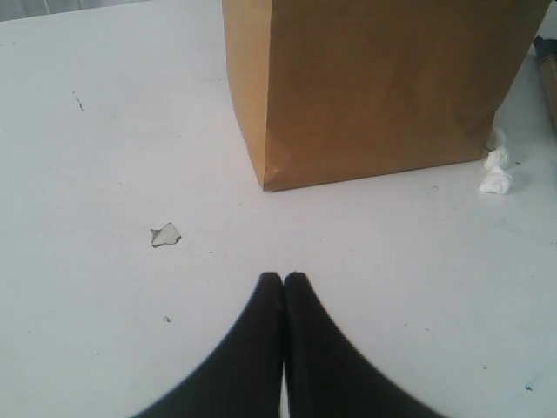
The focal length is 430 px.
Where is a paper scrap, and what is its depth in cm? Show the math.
Position in the image: (164, 233)
Opposite edges: (150, 241), (178, 231)
Size in pixels = √((178 − 150)² + (241 − 231)²) = 30 px
Real size ≈ 2.1 cm
Distance = focal length × real size ÷ size in pixels = 430 × 2.1 ÷ 30 = 30.1 cm
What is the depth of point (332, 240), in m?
0.315
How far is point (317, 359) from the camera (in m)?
0.075
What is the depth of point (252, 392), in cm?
6.5
